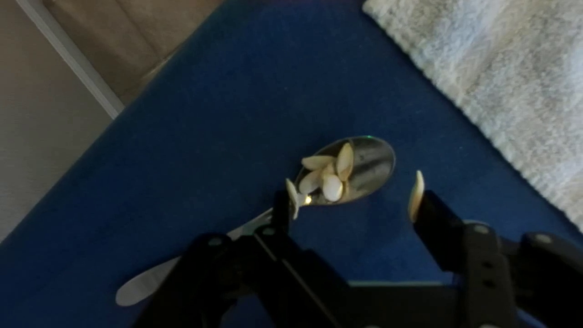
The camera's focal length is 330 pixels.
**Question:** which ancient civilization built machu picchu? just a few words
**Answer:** the inca

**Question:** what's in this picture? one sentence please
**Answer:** a metal spoon with some pale seed-like pieces in it lies on a blue surface, with a whitish cloth in the corner and a black gripper reaching in from the bottom.

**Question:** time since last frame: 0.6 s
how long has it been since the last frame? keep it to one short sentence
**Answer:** it's been 0.6 s since the last frame.

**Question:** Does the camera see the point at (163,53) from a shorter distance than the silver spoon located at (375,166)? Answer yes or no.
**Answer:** No

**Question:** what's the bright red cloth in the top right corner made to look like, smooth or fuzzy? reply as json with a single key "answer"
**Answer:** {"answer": "the cloth there isn't red, it's whitish, and it looks fuzzy"}

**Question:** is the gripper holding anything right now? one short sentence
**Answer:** no, its fingers are apart and there's nothing gripped between them.

